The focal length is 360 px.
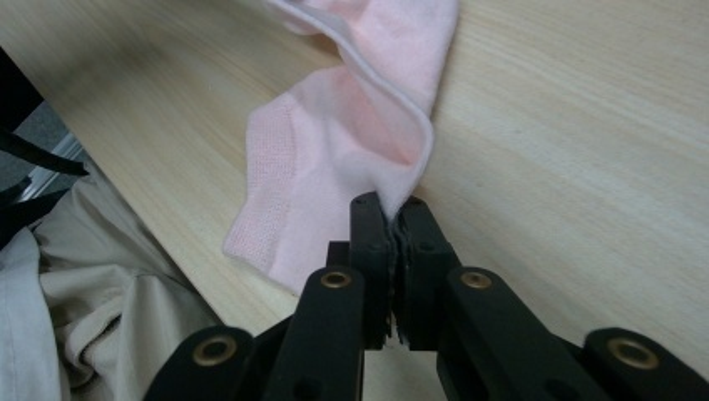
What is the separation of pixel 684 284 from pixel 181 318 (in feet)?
0.640

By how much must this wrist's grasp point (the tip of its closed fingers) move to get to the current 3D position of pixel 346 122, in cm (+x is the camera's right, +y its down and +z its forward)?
(-1.1, -3.2, 0.7)

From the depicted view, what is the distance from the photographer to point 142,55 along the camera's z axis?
190 millimetres

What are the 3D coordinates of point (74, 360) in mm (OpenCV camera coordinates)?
(-147, 85, 190)

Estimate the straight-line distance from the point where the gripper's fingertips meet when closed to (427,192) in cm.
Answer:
2.1

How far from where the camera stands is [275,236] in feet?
0.379

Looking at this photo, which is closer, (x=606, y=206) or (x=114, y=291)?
(x=606, y=206)

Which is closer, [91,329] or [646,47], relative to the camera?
[646,47]

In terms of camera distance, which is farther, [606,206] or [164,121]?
[164,121]

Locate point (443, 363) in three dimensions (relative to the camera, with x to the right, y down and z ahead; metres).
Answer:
(0.018, 0.032, 0.072)

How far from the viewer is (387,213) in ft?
0.308

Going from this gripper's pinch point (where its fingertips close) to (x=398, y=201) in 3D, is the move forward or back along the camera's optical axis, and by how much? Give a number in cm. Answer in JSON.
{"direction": "back", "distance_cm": 1.9}

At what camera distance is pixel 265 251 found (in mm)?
124

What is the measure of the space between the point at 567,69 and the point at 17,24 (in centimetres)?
31.8

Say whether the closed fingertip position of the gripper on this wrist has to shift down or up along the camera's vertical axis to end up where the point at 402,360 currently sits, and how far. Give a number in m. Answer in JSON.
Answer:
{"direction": "down", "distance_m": 0.042}

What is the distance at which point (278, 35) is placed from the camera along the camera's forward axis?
16.7 cm

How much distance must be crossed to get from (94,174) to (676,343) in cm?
30.2

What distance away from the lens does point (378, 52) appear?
129 millimetres

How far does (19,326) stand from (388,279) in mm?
222

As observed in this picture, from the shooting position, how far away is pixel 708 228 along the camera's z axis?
99mm

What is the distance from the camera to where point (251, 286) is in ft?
0.426

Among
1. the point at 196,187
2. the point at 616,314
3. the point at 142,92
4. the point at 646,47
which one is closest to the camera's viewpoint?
the point at 616,314

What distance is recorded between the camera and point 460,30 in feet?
0.461

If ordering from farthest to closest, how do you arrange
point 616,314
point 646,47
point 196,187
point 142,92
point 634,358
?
point 142,92 > point 196,187 > point 646,47 > point 616,314 > point 634,358

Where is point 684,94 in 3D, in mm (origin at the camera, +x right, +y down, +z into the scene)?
(102, -33, 111)
